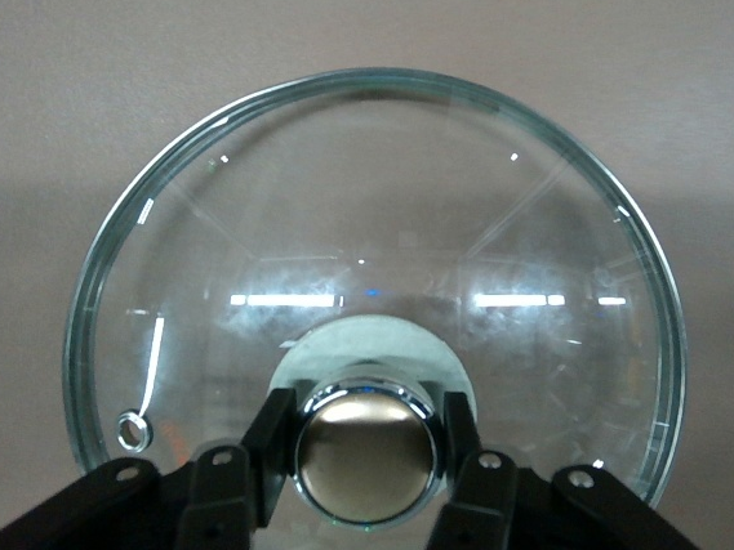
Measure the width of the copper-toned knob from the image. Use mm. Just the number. 36
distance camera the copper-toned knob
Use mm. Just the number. 130
